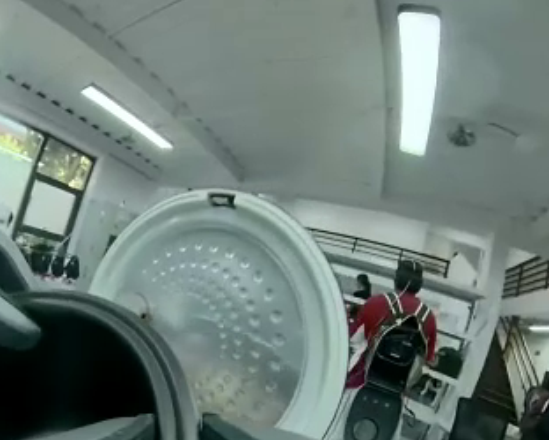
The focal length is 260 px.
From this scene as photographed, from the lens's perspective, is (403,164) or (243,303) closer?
(243,303)

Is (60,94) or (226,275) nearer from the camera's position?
(226,275)

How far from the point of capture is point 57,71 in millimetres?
2148

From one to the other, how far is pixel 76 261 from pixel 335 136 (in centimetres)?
313.5

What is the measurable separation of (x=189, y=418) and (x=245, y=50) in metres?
2.32

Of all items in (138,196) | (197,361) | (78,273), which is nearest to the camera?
(197,361)

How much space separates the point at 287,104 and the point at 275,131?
0.47 metres

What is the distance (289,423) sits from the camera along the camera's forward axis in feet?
0.49

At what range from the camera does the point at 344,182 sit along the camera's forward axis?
3.55 meters

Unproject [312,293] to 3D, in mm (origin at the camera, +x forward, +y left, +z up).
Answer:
(179, -27, -48)

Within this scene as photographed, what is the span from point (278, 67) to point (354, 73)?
1.812 feet

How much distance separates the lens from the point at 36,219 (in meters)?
2.88

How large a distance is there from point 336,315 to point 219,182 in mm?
4427

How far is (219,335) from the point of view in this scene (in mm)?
193

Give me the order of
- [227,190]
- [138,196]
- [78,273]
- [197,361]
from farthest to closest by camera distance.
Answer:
[138,196] → [78,273] → [227,190] → [197,361]

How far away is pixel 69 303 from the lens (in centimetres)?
11.4

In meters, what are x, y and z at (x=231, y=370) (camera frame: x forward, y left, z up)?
(0.179, 0.027, -0.113)

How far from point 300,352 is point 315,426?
0.05 metres

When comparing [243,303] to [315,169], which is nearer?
[243,303]

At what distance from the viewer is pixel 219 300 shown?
0.20m

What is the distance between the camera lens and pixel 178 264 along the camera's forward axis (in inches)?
8.99

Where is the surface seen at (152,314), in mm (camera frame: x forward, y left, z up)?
(217, 111, -86)

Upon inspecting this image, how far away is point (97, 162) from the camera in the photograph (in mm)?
3650
